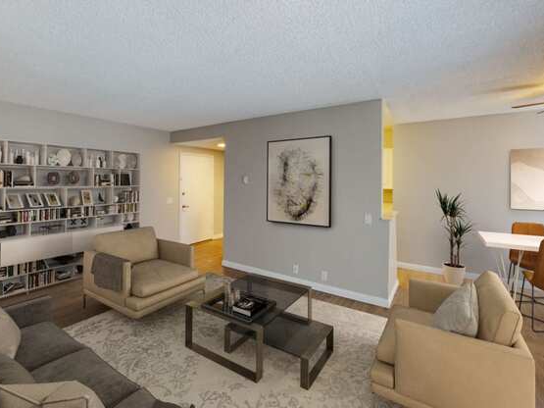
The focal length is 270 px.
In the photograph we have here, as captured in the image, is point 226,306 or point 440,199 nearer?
point 226,306

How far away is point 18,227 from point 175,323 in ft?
9.47

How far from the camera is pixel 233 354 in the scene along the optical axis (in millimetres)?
2310

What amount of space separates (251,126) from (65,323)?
3.44 metres

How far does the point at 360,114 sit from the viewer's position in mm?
3343

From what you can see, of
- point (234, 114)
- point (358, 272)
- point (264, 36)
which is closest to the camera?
point (264, 36)

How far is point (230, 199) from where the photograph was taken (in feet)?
15.2

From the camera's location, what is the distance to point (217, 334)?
2.58m

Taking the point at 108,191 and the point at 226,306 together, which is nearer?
the point at 226,306

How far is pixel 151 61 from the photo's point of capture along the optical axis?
2.32m

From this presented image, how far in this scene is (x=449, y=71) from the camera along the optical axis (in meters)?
2.42

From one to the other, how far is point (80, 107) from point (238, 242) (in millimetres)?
3021

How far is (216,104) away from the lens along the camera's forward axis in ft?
11.6

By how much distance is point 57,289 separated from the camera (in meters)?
3.69

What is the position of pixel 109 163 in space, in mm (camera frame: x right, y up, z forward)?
(-2793, 699, 4602)

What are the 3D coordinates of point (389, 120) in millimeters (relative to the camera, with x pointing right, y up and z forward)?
(1825, 1299, 4107)

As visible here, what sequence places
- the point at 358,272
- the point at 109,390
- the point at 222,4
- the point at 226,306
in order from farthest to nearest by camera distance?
the point at 358,272 → the point at 226,306 → the point at 222,4 → the point at 109,390

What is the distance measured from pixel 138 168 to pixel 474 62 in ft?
16.5

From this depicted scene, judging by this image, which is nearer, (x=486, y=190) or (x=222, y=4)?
(x=222, y=4)

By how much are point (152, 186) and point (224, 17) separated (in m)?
4.14

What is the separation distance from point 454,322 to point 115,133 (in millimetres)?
5216

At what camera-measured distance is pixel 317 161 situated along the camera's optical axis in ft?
12.0

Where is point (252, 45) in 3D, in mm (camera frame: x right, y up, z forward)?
(-149, 1210, 2037)
